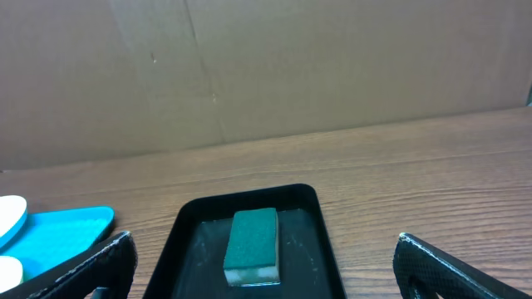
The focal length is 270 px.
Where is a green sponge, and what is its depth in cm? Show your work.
Pixel: (252, 257)
Edge pixels: (227, 247), (278, 246)
Apparent size = sqrt((278 - 227)^2 + (247 - 246)^2) = 51 px
Actual size: about 5.8 cm
Distance from the camera = focal length * actual size / apparent size = 270 * 5.8 / 51 = 30.7 cm
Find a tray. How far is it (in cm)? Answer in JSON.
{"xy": [187, 277], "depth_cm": 31.4}
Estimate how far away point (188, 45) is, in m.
0.551
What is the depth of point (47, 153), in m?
0.720
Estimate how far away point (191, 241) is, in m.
0.367
